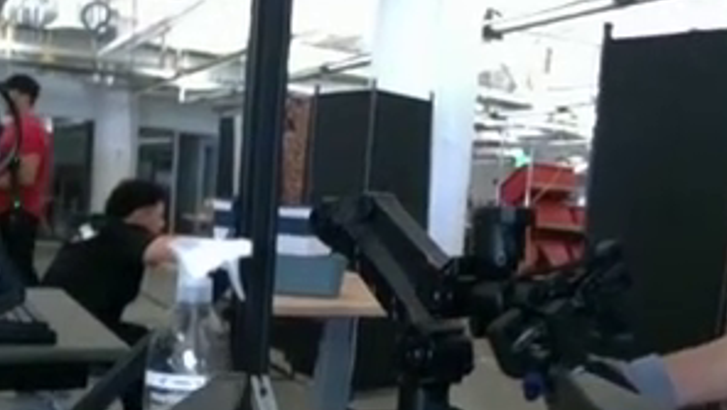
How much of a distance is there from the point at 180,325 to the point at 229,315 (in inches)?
2.06

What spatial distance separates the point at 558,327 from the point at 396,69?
14.967ft

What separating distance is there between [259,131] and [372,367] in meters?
3.970

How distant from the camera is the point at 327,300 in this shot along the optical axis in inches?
91.53

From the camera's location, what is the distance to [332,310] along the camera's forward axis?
225.0 cm

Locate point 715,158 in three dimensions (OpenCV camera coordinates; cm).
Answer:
(105.8, -13.6, 244.4)

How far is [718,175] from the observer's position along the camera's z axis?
2.433m

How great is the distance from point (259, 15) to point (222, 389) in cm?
75.7

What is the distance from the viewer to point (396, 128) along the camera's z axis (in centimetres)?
453.7

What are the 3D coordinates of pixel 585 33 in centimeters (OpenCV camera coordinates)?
(136.9, -105.4, 507.0)

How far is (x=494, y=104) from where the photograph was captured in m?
5.430

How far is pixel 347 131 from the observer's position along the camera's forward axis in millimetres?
4452

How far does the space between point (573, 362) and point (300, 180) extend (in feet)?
12.819

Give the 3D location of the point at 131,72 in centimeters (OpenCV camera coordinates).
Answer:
(-152.7, -86.2, 524.7)

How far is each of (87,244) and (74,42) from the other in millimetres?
2456

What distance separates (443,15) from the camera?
528.2 cm

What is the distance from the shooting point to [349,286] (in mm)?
2637

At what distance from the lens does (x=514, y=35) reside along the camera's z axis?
5452 mm
